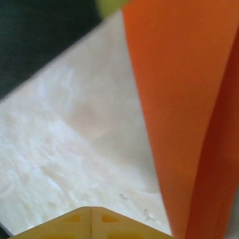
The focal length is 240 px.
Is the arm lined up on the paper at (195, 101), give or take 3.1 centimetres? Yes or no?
No
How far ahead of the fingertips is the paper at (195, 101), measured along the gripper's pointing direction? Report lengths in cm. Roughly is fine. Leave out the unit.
1
